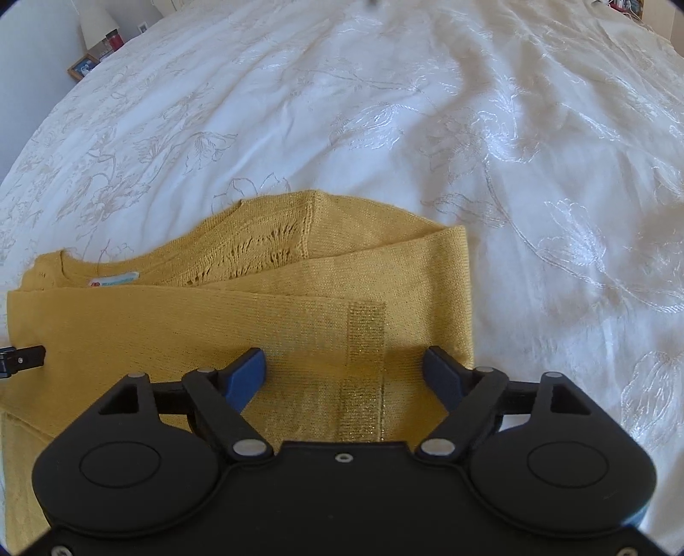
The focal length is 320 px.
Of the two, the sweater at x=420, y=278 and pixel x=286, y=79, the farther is pixel x=286, y=79.
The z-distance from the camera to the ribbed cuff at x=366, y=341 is 13.1cm.
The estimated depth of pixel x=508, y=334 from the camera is 12.9cm.
